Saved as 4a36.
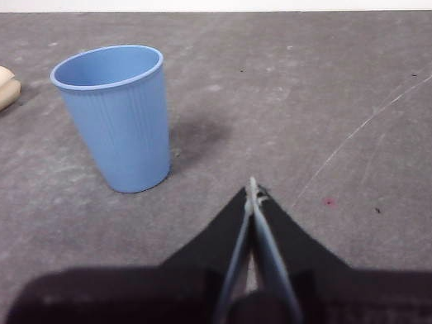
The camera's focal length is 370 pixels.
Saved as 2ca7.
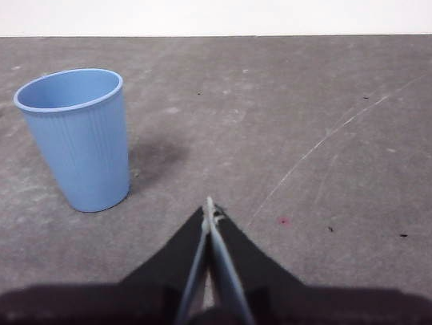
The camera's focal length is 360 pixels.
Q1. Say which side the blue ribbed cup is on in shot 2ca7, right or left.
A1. left

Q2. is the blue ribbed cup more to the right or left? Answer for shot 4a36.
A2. left

